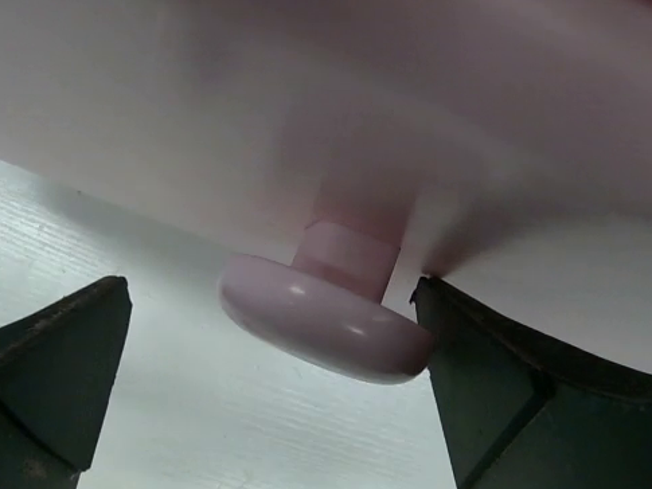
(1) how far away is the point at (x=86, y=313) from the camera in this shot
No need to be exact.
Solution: 12 cm.
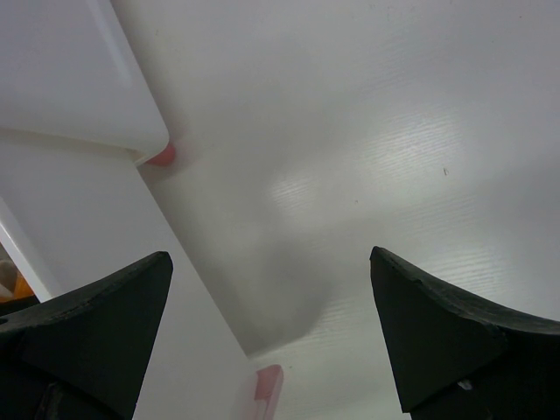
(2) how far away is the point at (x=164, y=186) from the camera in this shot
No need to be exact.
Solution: 42 cm.
